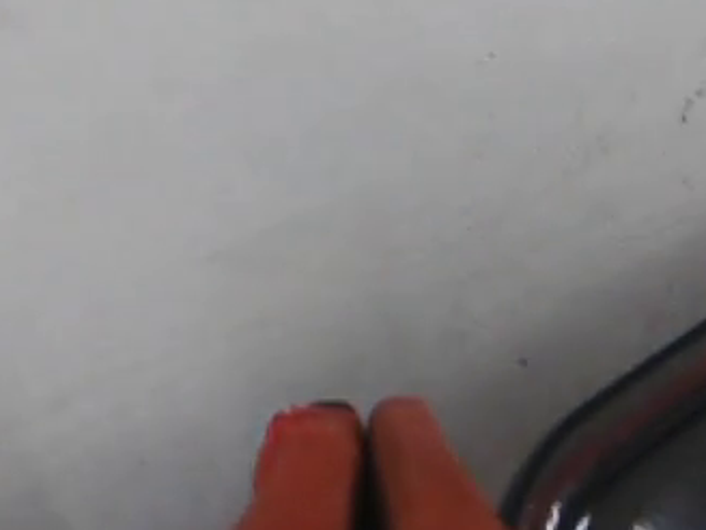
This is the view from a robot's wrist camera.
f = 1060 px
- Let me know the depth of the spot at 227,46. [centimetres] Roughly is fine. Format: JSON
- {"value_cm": 20}
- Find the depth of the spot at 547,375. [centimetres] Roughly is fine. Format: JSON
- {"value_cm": 21}
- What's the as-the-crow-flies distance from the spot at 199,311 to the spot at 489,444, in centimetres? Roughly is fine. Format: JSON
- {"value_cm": 6}
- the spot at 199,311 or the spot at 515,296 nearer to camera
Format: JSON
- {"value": "spot at 199,311"}
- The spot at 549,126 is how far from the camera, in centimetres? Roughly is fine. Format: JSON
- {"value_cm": 23}
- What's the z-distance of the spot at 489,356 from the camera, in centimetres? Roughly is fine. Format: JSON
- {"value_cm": 21}
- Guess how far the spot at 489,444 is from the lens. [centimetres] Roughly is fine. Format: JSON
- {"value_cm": 20}
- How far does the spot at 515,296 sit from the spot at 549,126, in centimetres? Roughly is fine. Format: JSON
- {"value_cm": 4}
